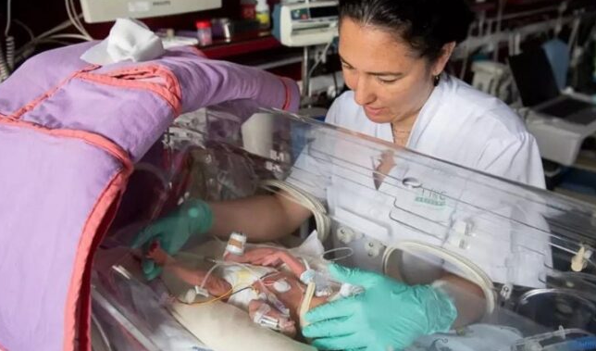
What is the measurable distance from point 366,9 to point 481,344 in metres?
0.72

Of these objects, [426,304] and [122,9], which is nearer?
[426,304]

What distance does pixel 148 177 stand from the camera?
112cm

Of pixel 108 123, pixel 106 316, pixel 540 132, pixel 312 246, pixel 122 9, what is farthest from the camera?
pixel 540 132

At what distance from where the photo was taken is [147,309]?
3.34ft

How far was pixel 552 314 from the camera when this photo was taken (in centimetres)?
93

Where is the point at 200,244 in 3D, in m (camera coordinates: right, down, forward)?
(-0.23, 0.17, 1.21)

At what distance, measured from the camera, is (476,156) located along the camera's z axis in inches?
49.4

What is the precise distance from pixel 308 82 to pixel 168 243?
1.18 metres

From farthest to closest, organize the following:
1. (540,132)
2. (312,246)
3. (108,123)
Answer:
(540,132) → (312,246) → (108,123)

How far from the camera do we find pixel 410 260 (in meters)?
1.12

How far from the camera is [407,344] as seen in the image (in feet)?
2.98

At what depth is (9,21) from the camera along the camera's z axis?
1.36 metres

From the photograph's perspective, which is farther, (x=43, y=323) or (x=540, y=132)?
(x=540, y=132)

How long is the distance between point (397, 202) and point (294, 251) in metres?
0.27

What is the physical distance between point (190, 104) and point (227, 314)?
1.35 ft

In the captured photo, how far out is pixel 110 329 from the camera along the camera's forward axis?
3.22 ft

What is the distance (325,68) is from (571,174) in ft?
5.04

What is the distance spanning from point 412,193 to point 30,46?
111 centimetres

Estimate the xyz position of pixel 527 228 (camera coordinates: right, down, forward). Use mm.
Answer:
(432, 99, 952)

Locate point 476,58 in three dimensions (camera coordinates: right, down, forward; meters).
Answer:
(1.05, -0.69, 2.99)

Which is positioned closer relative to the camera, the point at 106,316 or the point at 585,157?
the point at 106,316

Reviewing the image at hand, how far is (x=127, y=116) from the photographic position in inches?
31.0
